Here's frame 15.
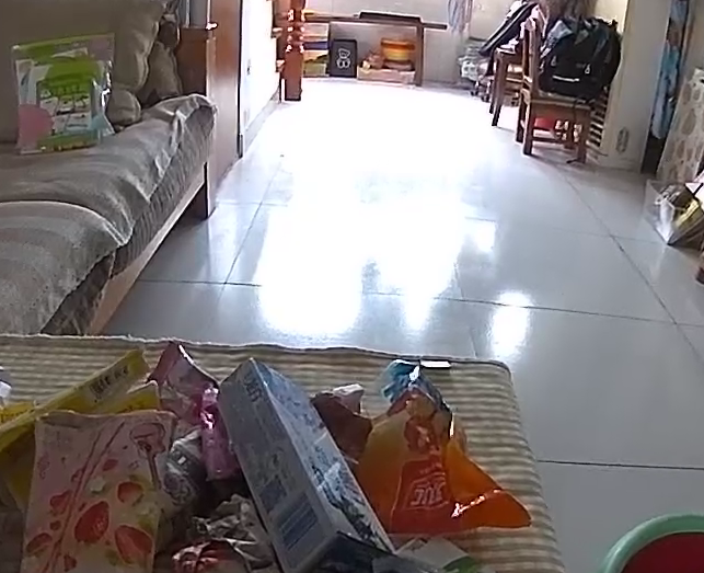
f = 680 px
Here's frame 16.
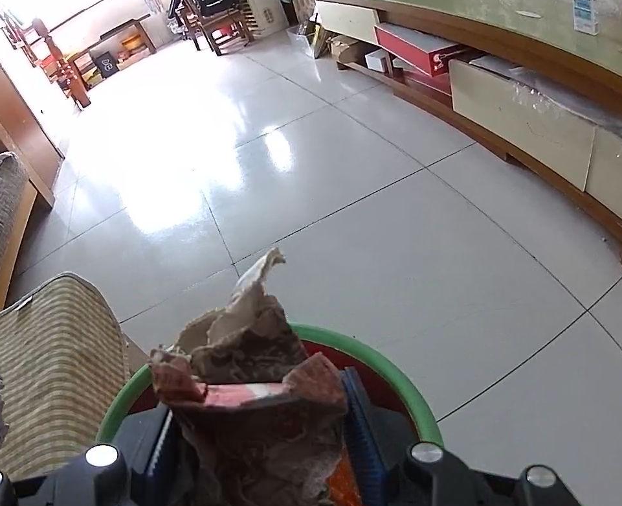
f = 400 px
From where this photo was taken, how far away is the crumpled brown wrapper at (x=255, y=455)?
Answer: 0.3 feet
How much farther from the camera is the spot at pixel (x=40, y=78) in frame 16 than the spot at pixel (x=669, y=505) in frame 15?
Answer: 4.0 feet
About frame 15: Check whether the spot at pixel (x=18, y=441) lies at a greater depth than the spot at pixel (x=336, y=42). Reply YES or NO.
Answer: NO
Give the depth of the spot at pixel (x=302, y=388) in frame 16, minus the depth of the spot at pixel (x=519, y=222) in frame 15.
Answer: -7.0 feet
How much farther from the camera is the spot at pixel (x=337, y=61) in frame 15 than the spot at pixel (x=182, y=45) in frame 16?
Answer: 3.6 feet
